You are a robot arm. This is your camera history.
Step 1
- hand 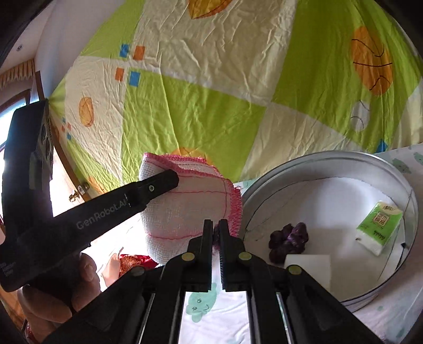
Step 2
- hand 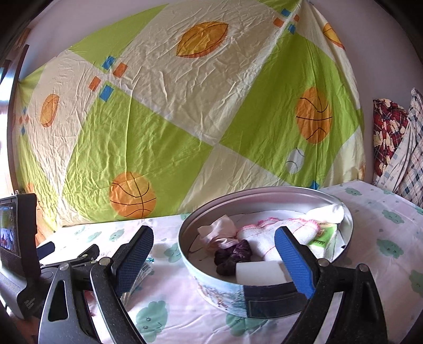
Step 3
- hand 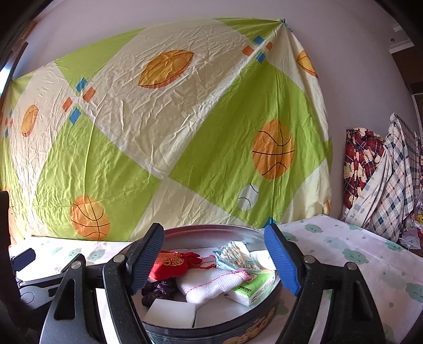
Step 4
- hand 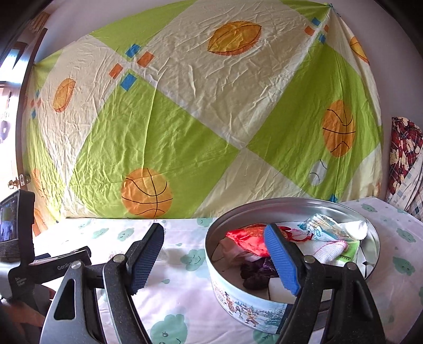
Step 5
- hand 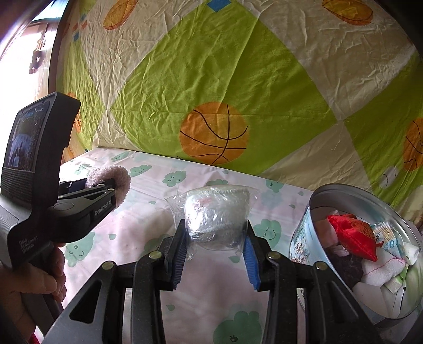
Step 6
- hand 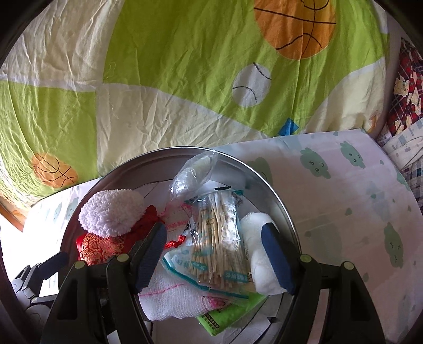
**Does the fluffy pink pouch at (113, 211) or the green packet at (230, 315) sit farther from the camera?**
The fluffy pink pouch.

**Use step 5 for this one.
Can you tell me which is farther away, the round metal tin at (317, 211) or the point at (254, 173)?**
The point at (254, 173).

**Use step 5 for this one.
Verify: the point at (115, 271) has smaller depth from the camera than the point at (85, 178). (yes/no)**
Yes.

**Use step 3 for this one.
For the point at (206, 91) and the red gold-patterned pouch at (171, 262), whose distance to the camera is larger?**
The point at (206, 91).

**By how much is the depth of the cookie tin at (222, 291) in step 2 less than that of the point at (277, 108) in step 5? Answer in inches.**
4.9 inches.

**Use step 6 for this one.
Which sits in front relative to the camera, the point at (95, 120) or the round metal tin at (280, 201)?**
The round metal tin at (280, 201).

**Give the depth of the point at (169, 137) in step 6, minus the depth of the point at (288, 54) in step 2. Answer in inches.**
-1.6 inches.

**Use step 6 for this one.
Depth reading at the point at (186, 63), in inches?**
6.9 inches.

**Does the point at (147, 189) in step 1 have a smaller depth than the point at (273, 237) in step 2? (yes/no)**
Yes.

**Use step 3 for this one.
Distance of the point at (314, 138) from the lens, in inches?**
15.8 inches.

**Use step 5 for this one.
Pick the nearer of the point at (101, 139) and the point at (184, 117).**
The point at (184, 117).

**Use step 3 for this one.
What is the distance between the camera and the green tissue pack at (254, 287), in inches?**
7.0 inches.

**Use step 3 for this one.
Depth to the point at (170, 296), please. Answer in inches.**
7.0 inches.

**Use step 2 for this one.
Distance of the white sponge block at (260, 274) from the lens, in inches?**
6.2 inches.

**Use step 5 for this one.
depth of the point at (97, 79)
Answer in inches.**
12.3 inches.

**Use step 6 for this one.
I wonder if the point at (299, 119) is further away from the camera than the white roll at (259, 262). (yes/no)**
Yes.

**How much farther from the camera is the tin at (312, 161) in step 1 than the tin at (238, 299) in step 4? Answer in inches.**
5.6 inches.

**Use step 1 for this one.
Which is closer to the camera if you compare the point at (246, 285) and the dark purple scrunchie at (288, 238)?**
The point at (246, 285).

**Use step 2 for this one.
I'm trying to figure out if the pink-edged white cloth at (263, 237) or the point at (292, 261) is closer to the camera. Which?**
The point at (292, 261).

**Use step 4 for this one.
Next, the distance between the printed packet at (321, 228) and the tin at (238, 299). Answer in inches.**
6.2 inches.

